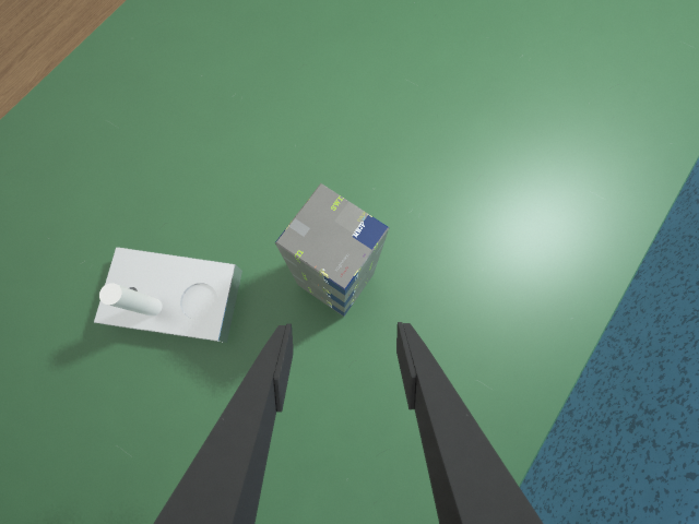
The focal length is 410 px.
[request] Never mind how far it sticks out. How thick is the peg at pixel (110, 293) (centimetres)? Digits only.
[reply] 1.5
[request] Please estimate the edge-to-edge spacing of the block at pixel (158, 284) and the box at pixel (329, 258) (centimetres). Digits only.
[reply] 5.2
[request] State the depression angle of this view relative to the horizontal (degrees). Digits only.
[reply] 76
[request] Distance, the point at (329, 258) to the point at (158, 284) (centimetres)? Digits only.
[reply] 18.1
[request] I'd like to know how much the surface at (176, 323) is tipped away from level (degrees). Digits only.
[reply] 0
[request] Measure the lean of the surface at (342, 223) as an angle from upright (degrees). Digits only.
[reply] 90
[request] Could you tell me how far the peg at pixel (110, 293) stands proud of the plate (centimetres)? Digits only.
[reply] 6.4
